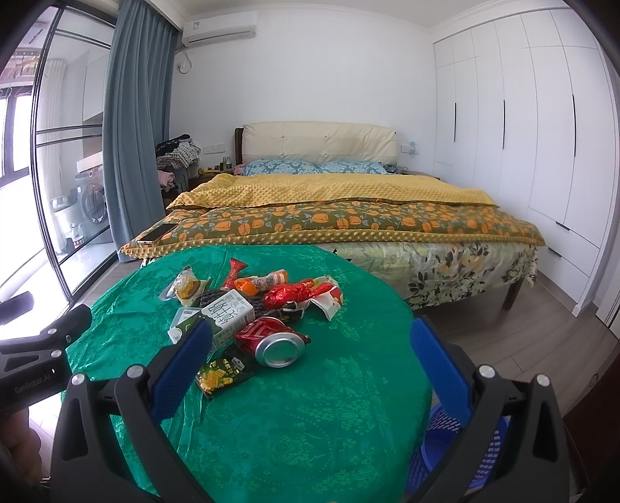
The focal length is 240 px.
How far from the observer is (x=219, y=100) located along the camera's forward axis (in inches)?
82.16

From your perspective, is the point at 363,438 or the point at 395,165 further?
the point at 395,165

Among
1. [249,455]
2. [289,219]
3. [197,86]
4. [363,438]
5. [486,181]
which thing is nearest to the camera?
[249,455]

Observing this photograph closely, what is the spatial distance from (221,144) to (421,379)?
2736mm

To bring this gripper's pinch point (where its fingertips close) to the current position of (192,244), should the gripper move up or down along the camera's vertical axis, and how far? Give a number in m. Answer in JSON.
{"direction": "up", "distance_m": 0.069}

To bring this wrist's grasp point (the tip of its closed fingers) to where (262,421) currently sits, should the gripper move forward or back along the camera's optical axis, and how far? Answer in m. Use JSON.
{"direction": "forward", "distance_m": 0.095}

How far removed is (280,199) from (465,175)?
2.184 metres

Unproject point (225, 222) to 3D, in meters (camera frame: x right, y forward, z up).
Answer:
(-0.257, 0.689, 0.100)

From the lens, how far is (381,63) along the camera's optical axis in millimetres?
2023

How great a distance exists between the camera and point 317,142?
2.231 metres

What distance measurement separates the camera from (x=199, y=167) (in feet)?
7.841

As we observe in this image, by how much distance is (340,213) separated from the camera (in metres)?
0.741

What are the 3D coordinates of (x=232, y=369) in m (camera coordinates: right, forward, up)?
(-0.105, 0.283, -0.153)

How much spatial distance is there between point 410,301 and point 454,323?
0.433 m

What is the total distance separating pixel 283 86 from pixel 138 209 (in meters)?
1.923

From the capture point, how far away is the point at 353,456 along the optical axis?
186 millimetres

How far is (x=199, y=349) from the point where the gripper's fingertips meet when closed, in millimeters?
63

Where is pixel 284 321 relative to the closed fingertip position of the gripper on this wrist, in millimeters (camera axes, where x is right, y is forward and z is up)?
(-41, 234, -67)

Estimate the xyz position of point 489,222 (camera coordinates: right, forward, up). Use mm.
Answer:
(758, 788, 139)

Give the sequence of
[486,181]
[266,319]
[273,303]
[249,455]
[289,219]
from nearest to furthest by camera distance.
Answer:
[249,455] → [266,319] → [273,303] → [289,219] → [486,181]

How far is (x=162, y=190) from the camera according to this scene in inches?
72.86

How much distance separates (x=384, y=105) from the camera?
2.265 metres

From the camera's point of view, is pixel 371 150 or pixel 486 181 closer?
pixel 486 181

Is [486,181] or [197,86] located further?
[197,86]

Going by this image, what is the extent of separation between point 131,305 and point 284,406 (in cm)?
38.2

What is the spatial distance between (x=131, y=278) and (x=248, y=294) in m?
0.351

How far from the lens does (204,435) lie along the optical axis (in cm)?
19.6
